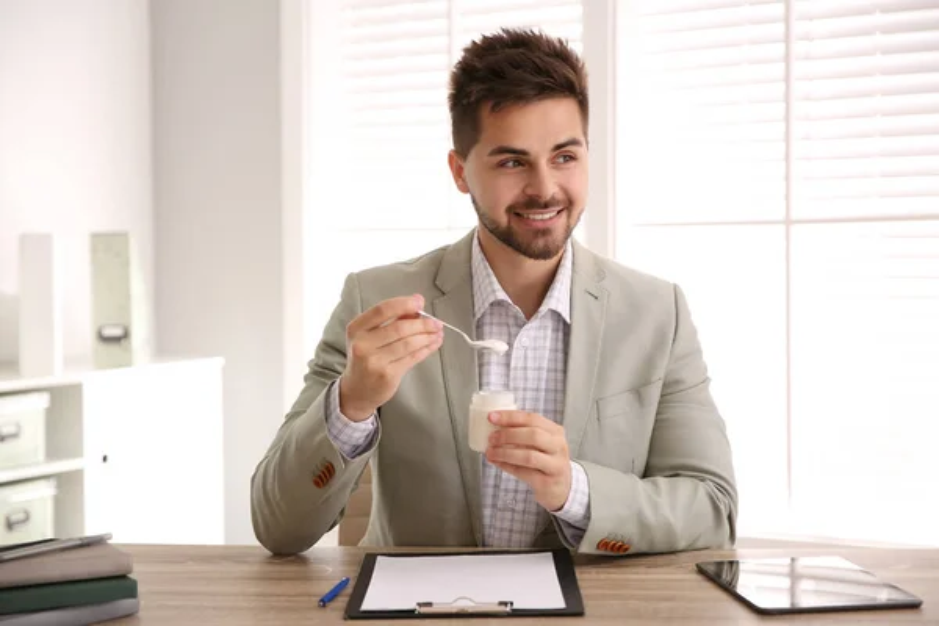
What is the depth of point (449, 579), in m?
1.255
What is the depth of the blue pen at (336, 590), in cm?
134.7
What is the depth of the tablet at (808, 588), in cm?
135.5
